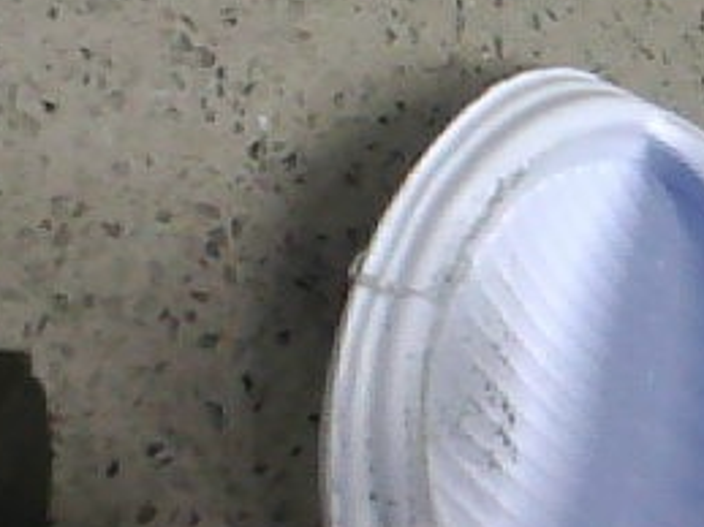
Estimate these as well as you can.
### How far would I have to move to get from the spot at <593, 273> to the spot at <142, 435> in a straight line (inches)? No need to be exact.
3 inches

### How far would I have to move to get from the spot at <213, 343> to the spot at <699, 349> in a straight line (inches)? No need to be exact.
3 inches

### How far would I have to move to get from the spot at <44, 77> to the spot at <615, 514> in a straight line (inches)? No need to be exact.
4 inches

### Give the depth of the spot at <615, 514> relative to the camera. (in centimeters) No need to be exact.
18 centimeters

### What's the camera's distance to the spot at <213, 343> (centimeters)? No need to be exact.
17 centimeters

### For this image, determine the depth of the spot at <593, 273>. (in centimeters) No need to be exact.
19 centimeters

